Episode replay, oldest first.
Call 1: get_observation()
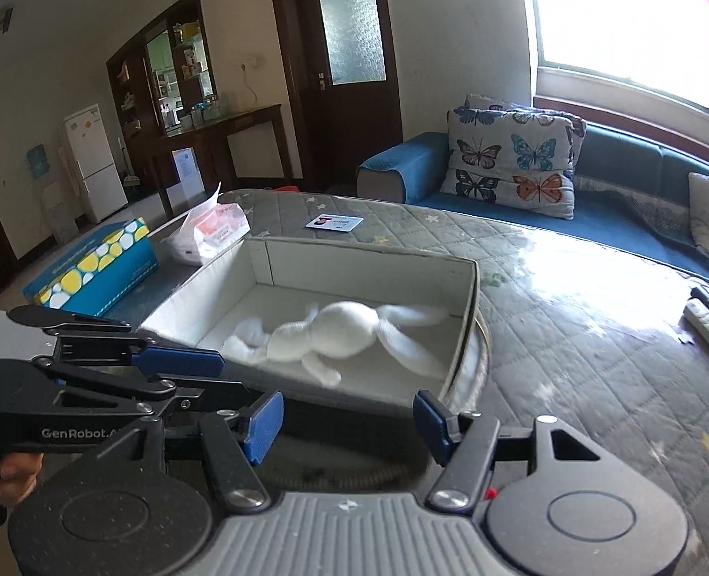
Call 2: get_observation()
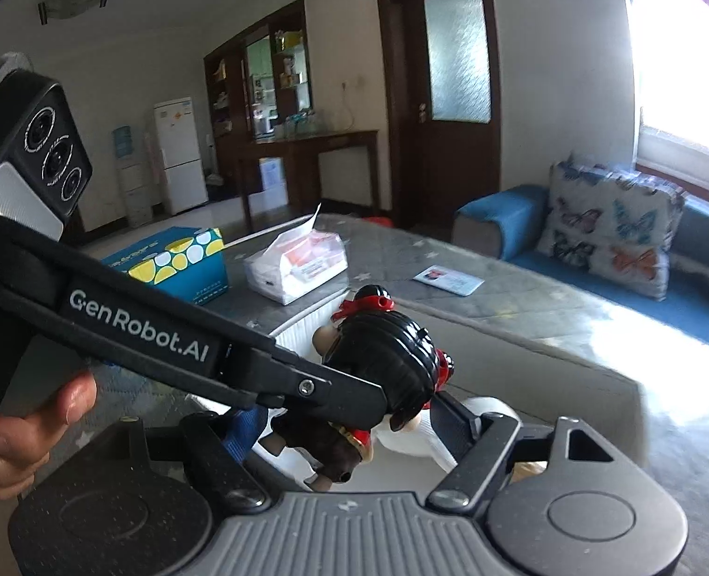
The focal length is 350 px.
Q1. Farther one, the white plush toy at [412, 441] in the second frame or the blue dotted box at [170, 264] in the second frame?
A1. the blue dotted box

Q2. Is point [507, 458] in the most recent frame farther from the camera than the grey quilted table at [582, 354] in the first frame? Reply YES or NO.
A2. NO

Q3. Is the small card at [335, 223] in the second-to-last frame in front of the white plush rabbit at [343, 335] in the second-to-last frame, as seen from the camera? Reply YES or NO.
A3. NO

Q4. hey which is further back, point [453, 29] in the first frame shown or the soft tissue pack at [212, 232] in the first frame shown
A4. point [453, 29] in the first frame shown

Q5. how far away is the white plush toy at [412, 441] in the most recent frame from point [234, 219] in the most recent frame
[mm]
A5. approx. 3557 millimeters

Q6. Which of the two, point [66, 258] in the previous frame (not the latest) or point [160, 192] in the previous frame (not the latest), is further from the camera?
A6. point [160, 192] in the previous frame (not the latest)

